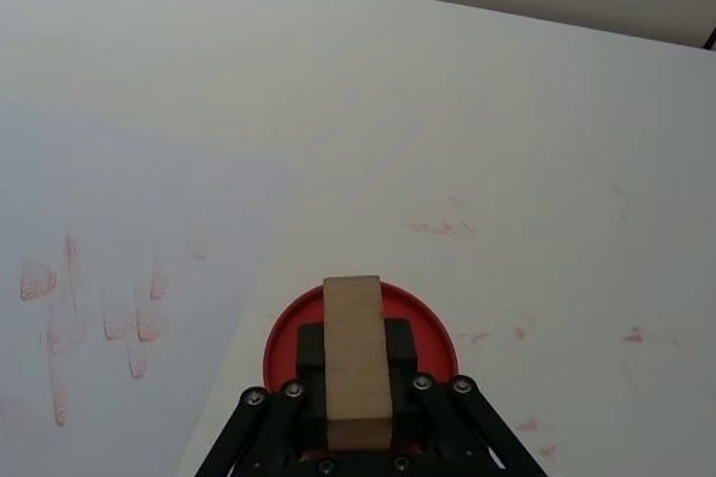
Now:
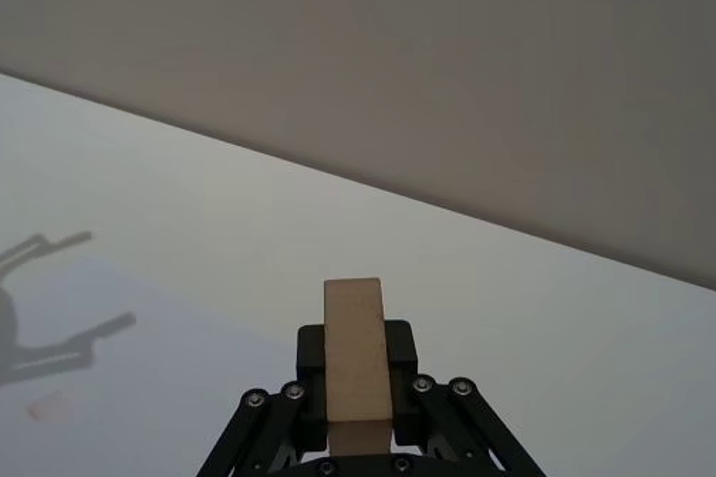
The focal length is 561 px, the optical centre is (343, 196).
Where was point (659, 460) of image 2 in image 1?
[462, 153]
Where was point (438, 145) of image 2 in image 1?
out of view
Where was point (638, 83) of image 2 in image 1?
out of view
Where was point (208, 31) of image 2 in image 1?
out of view
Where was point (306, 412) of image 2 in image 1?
on the gripper
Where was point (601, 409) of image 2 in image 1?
[407, 119]
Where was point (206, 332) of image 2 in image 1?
out of view
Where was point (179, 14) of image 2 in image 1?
out of view
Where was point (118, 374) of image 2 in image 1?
out of view
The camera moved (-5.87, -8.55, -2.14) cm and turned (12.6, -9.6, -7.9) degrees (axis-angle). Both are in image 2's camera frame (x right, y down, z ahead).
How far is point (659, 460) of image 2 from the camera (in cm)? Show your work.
Same point in image 1: (462, 153)
Lens distortion: small
Without the rotation = (462, 153) rotated by (-12.6, 9.6, 7.9) degrees = (563, 303)
Disparity in y = 303 - 460 = -157 px
Pixels from centre = 303 - 196 = 107 px
Depth = (focal length * move down - pixels from centre * move ahead) / disparity = (561 * (-8.55) - 107 * (-2.14)) / (-157) = (-4796.55 - (-228.98)) / (-157) = -4567.57 / (-157) = 29.1 cm
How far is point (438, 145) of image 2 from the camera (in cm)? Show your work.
Same point in image 1: out of view, so can't triangulate
Depth ≈ 42.3 cm
